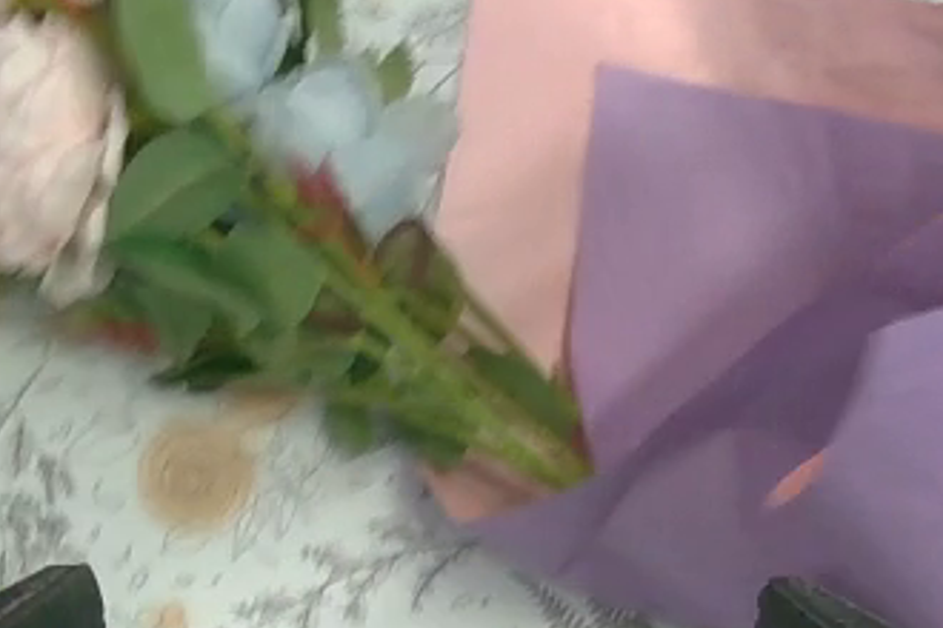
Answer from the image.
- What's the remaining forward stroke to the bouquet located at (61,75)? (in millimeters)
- 175mm
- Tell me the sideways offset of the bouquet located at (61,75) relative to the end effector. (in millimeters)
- left by 95mm
